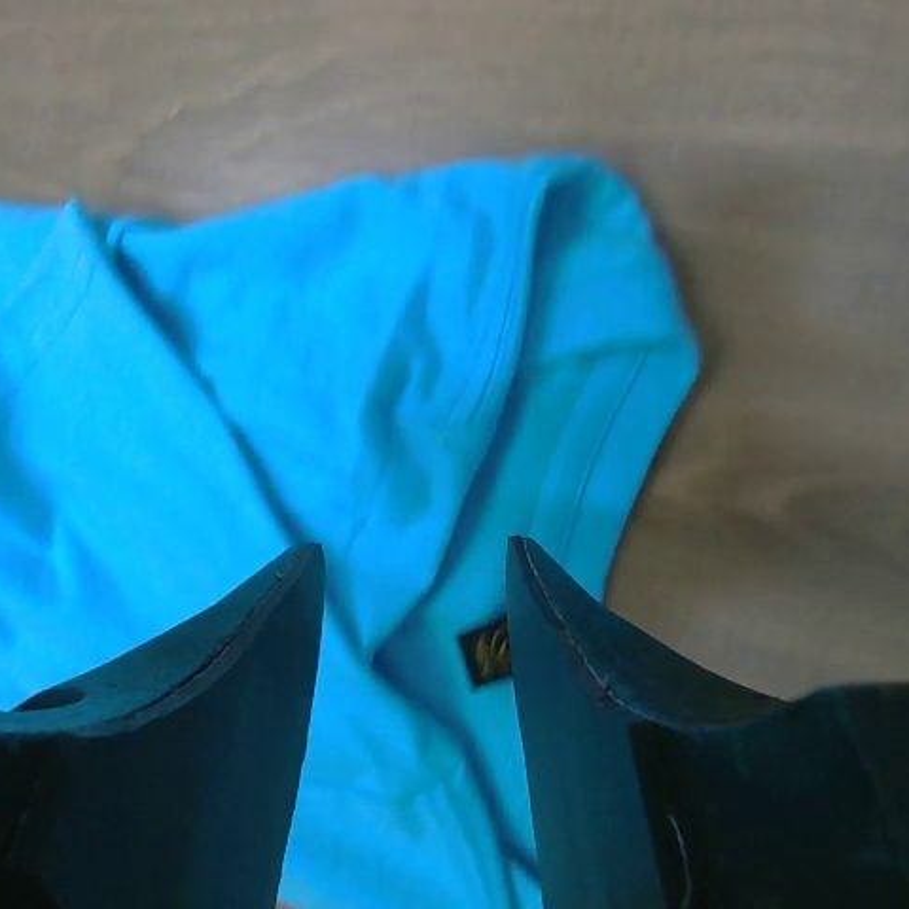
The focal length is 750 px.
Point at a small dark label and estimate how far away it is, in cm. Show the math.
Pixel: (483, 644)
Edges: (480, 627), (497, 679)
Size in the image = √((497 − 480)² + (679 − 627)²) = 55 px
Real size ≈ 1.6 cm
Depth = focal length × real size ÷ size in the image = 750 × 1.6 ÷ 55 = 21.8 cm
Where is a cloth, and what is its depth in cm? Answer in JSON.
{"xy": [97, 411], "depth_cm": 23.7}
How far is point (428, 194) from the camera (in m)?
0.188
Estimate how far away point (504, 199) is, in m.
0.181
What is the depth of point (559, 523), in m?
0.197
